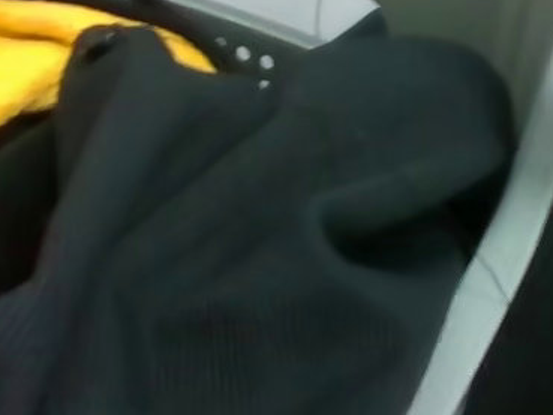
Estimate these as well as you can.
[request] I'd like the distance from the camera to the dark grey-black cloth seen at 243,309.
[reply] about 5.7 in
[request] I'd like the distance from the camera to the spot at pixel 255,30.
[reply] about 12.1 in
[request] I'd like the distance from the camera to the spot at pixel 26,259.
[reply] about 6.3 in
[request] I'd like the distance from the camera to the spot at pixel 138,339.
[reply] about 5.6 in
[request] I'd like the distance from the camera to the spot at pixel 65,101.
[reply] about 6.8 in
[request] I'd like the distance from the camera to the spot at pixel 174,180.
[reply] about 6.2 in
